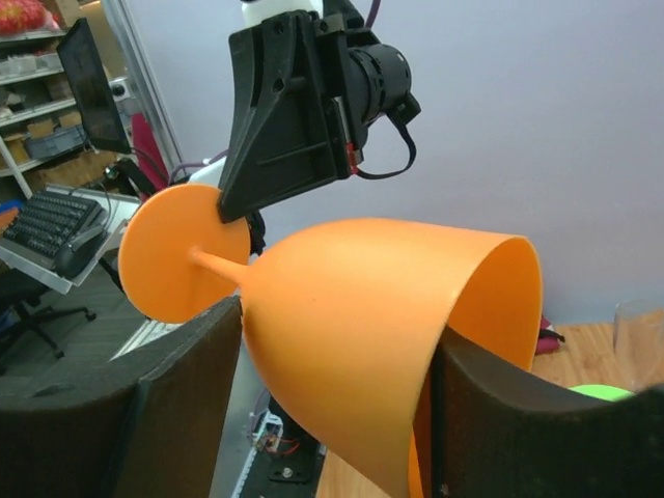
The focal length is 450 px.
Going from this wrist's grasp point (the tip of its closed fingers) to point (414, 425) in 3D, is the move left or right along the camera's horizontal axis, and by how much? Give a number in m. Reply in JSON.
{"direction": "right", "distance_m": 0.026}

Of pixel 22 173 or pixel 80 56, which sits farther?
pixel 22 173

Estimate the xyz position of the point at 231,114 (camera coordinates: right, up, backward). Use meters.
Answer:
(-0.187, 0.252, -0.837)

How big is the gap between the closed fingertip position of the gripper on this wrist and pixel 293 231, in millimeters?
781

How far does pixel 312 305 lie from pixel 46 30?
482.7 cm

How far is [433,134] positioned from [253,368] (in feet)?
1.905

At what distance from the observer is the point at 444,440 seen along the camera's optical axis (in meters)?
0.088

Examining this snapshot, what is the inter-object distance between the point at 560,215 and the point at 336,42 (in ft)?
2.215

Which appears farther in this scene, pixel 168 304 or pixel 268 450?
pixel 268 450

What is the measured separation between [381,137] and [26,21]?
421.7 centimetres

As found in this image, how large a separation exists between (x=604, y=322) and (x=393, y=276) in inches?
36.90

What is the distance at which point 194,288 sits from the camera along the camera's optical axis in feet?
0.781

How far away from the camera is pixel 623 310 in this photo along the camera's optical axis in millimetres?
571

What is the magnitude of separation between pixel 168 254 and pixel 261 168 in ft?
0.230

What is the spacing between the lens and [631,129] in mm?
702

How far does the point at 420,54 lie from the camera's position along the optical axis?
716mm

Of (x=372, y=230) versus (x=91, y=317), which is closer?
(x=372, y=230)

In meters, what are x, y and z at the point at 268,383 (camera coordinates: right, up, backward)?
(-0.020, -0.043, -0.143)

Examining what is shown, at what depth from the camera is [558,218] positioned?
2.619 feet

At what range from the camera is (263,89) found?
0.259m

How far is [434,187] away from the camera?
2.691 feet

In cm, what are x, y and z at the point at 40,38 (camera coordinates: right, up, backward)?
(-252.6, 182.4, -385.5)

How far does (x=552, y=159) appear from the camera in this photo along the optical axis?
75.1 cm

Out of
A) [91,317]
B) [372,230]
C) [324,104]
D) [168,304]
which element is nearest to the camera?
[372,230]

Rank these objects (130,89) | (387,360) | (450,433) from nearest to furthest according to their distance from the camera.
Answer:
(450,433)
(387,360)
(130,89)

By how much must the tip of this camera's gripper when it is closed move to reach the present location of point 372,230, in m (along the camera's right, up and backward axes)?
(0.017, 0.024, 0.011)

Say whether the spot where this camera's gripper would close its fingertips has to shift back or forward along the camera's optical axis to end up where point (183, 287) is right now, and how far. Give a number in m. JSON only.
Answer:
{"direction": "forward", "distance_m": 0.086}
